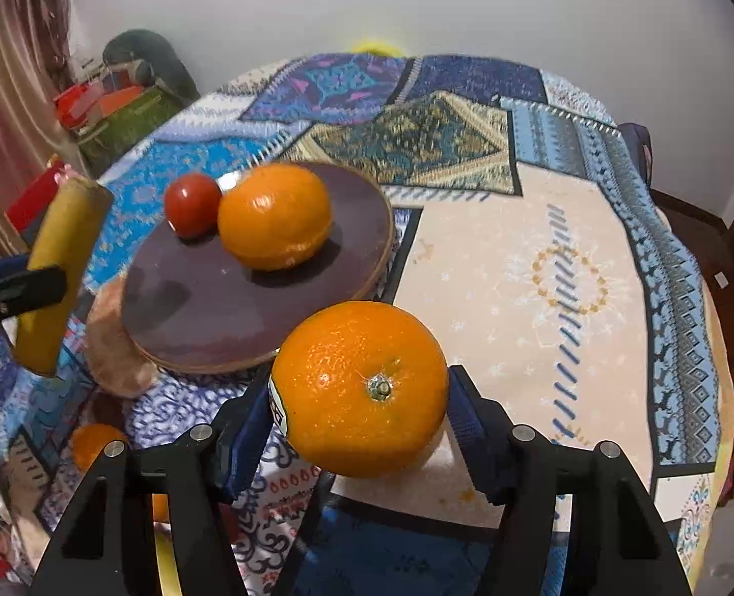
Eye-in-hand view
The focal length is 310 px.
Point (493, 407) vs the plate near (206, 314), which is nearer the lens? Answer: point (493, 407)
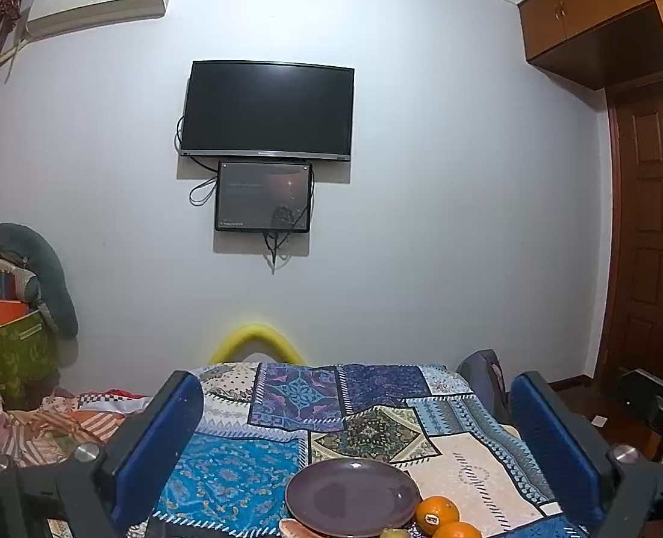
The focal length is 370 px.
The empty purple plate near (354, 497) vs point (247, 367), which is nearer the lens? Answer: the empty purple plate near (354, 497)
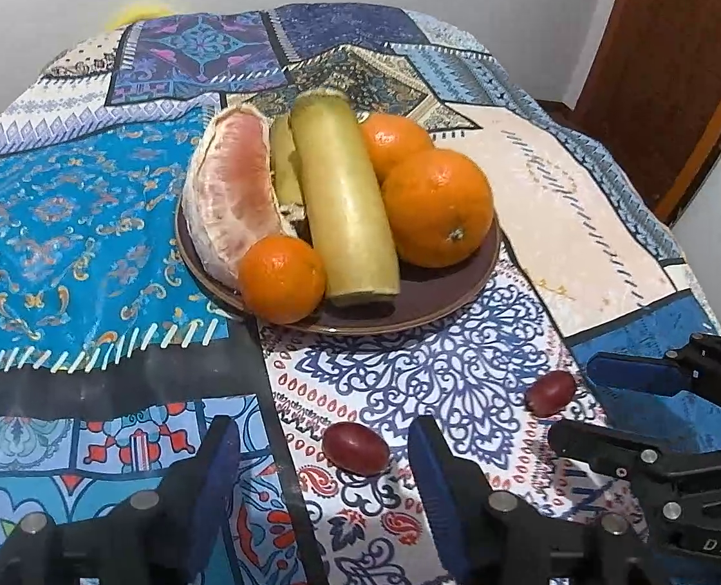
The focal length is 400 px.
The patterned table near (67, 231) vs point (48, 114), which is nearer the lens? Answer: the patterned table near (67, 231)
